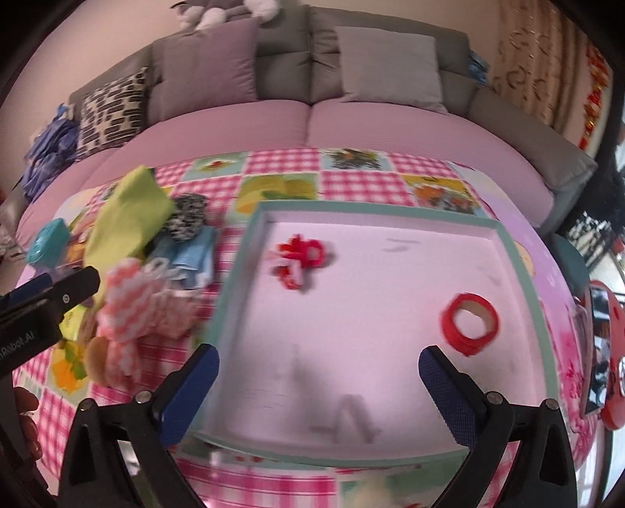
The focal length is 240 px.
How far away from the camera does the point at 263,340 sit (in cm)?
18.5

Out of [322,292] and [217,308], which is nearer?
[217,308]

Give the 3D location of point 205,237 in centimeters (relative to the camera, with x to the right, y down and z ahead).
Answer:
(-12.0, -4.2, 23.6)

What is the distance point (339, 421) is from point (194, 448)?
0.376 ft

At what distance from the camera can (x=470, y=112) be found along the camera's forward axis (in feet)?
2.374

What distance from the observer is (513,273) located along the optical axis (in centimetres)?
20.0

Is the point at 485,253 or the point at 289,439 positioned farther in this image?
the point at 485,253

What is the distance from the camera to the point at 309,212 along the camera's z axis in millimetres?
252

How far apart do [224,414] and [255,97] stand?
918 mm

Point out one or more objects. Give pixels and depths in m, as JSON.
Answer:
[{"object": "black-and-white speckled fabric", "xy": [187, 218], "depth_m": 0.217}]

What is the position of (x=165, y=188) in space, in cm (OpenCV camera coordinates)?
(-25.9, -14.9, 33.3)

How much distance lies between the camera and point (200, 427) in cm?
13.4

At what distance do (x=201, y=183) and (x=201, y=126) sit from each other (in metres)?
0.389

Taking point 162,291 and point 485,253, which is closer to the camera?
point 162,291

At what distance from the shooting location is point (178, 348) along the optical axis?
180 millimetres

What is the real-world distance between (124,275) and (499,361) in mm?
313

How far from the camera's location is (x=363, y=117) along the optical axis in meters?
0.555

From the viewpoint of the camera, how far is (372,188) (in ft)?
1.025
